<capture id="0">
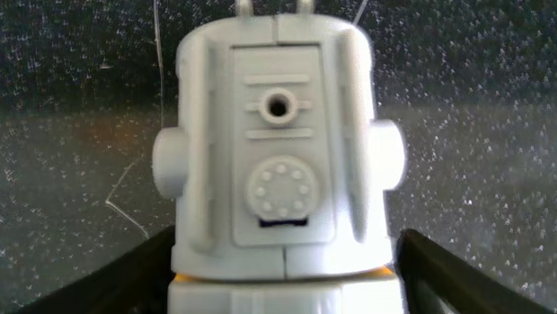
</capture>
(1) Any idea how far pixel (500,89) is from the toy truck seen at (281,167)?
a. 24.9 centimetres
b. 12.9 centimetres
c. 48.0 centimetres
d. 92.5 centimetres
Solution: b. 12.9 centimetres
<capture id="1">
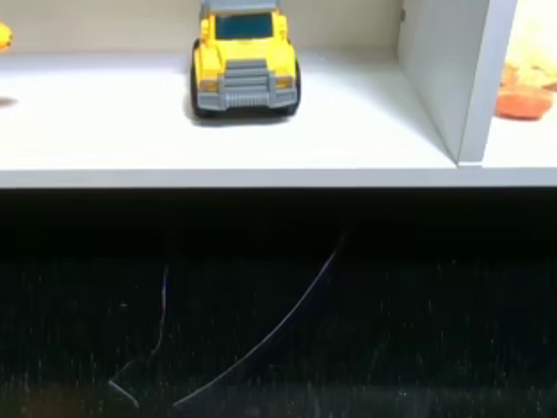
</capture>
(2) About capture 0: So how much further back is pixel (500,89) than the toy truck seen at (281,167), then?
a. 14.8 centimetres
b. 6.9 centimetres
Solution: b. 6.9 centimetres
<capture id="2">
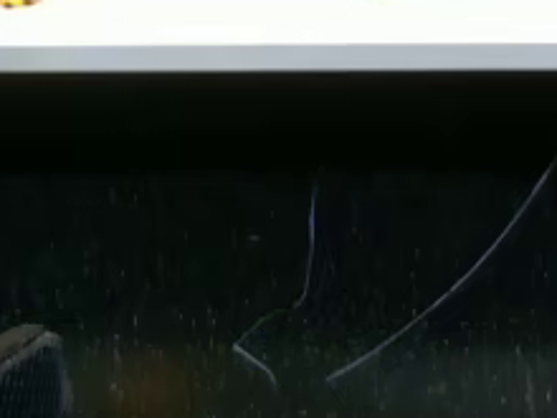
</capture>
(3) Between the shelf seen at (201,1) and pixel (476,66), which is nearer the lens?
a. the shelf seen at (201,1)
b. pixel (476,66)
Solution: b. pixel (476,66)
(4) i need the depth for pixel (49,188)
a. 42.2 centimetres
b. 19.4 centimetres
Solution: a. 42.2 centimetres
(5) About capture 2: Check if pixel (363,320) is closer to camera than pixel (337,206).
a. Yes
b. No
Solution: a. Yes
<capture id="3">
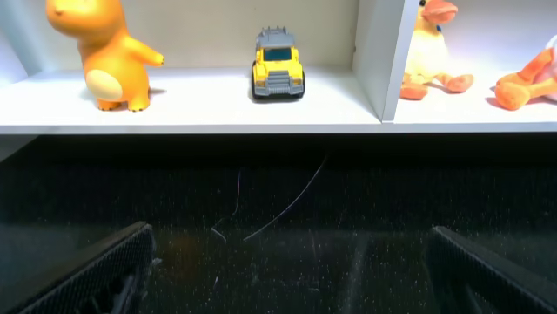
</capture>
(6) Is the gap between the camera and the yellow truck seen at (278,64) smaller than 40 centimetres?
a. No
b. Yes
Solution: b. Yes
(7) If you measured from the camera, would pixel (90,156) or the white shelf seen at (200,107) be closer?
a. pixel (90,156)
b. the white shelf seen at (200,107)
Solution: b. the white shelf seen at (200,107)
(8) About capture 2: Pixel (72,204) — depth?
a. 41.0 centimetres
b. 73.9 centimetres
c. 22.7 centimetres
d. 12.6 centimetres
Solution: a. 41.0 centimetres
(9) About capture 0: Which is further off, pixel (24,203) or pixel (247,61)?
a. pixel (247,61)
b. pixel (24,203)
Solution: b. pixel (24,203)
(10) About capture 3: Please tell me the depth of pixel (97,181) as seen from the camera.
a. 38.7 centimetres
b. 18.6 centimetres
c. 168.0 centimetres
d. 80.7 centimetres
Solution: a. 38.7 centimetres
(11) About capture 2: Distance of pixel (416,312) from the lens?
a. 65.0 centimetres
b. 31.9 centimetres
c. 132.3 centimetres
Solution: b. 31.9 centimetres
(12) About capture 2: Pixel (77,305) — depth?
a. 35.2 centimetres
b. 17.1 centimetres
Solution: a. 35.2 centimetres
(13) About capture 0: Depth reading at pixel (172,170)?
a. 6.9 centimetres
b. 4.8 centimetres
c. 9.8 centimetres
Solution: a. 6.9 centimetres
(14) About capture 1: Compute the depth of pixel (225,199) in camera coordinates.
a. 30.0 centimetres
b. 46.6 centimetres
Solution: b. 46.6 centimetres
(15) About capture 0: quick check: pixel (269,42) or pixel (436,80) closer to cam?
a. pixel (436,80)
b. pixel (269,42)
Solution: b. pixel (269,42)
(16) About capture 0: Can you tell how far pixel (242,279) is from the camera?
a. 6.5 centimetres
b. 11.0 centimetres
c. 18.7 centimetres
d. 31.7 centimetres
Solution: a. 6.5 centimetres
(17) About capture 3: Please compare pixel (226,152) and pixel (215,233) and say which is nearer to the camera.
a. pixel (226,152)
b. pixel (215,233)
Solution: b. pixel (215,233)
